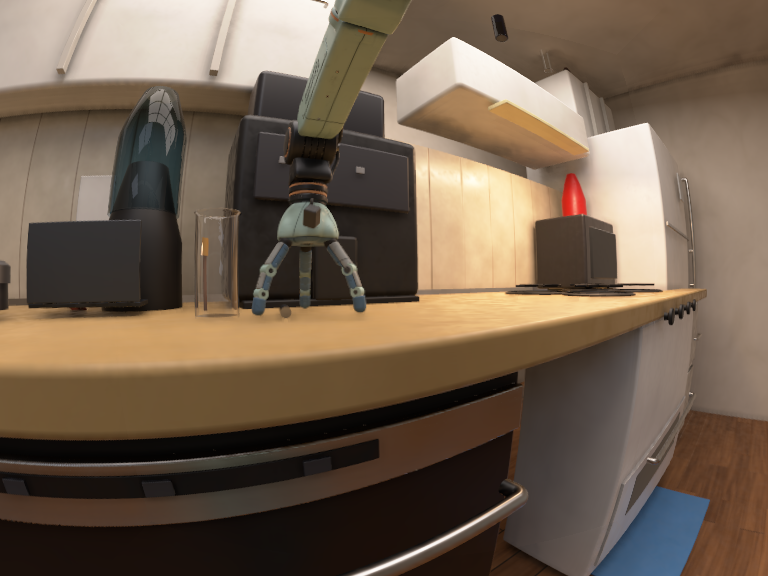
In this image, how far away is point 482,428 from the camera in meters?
0.356

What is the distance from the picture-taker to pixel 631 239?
1.525 meters

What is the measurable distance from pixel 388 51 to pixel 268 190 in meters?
2.012

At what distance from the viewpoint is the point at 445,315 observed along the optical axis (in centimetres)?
48.6

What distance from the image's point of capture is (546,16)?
1.478 metres

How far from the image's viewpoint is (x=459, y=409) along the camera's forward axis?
33.6 centimetres

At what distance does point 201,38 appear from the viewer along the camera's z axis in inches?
28.05

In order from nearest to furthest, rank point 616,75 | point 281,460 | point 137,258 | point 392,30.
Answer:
point 281,460
point 392,30
point 137,258
point 616,75

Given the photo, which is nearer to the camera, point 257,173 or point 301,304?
point 301,304

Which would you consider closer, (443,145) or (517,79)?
(517,79)

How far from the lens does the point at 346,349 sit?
0.831ft

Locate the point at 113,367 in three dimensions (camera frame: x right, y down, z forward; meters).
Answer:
(-0.170, 0.050, 0.166)

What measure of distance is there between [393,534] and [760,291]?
276.7 centimetres

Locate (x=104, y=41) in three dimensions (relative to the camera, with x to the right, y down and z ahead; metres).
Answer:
(-0.783, -0.690, 0.558)

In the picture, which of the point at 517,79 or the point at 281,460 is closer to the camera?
the point at 281,460

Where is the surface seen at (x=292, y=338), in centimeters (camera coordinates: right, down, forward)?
(-8.0, 4.4, 29.1)

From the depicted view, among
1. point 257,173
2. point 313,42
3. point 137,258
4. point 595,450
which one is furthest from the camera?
point 313,42

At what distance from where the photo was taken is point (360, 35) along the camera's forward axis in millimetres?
305

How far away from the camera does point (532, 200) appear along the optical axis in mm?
1702

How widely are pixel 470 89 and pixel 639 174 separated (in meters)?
1.112

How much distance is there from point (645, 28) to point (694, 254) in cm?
153.3

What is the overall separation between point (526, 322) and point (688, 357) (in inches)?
60.14

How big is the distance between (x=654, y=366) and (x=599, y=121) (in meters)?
2.056
